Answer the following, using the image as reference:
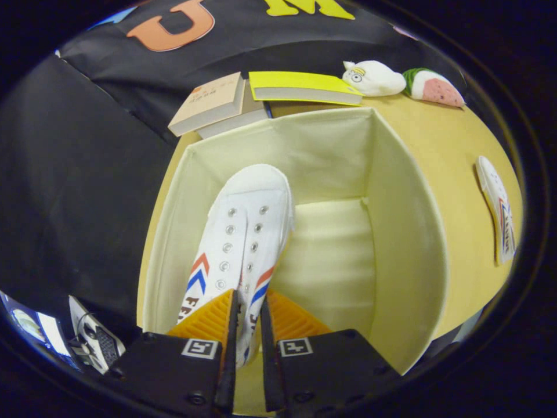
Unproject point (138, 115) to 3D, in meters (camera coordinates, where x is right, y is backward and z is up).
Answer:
(-0.613, -0.565, 0.511)

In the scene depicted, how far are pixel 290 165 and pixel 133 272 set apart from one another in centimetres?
77.9

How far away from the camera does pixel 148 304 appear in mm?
113

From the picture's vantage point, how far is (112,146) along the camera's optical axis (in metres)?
0.48

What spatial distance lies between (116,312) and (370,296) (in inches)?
34.71

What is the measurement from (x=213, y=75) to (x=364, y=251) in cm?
78.6

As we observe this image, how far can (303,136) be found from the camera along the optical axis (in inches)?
7.03

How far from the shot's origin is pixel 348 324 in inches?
7.86

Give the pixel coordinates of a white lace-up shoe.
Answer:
(243, 232)

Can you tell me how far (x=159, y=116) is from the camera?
0.63m

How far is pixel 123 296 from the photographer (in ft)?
1.58

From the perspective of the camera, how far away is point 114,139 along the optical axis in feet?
1.58

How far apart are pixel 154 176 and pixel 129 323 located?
0.80 metres

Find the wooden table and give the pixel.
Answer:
[446, 139]

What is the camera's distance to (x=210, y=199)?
0.22m

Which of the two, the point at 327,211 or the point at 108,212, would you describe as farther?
the point at 108,212

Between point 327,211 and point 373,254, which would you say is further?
point 327,211

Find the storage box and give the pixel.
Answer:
[405,232]

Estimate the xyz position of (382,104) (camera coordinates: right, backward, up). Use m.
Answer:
(0.299, -0.366, 0.321)

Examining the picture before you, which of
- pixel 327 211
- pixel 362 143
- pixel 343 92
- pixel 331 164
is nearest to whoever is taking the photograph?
pixel 362 143
